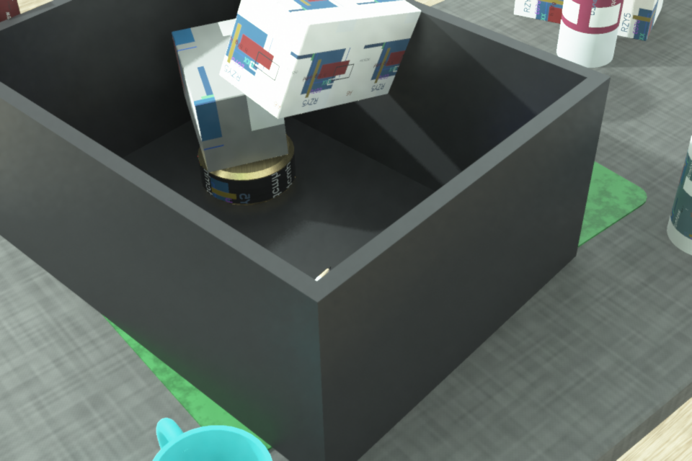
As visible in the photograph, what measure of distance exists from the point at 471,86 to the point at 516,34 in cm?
34.5

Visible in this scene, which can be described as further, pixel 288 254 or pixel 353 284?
pixel 288 254

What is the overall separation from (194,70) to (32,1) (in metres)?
2.38

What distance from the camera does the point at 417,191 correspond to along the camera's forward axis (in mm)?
843

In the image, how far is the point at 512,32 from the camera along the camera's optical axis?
1.07 metres

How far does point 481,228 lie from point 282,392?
0.543 feet

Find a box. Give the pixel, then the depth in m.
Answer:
[316,51], 0.669 m

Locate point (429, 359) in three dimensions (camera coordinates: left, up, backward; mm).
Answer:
(-57, -88, -647)

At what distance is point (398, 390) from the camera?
2.070 ft

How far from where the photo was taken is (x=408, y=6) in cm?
74.3

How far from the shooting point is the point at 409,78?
0.79 meters

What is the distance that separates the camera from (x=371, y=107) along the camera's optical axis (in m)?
0.84

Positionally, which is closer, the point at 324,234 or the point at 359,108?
the point at 324,234

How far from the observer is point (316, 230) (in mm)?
805

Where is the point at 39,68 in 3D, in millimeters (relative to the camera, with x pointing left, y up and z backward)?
(250, 132, -775)

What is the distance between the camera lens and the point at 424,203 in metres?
0.56

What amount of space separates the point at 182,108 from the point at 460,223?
41.6 cm
